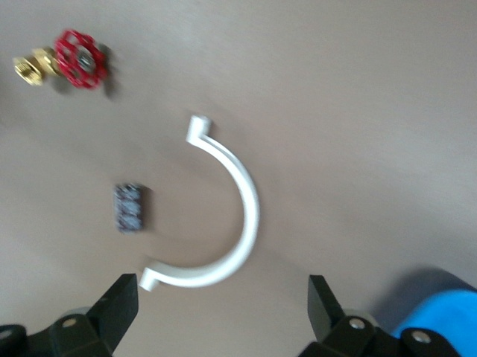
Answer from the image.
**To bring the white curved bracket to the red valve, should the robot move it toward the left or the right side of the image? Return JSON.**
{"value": "left"}

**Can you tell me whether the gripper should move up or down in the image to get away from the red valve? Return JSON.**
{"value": "down"}

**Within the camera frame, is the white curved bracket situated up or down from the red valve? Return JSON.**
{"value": "down"}

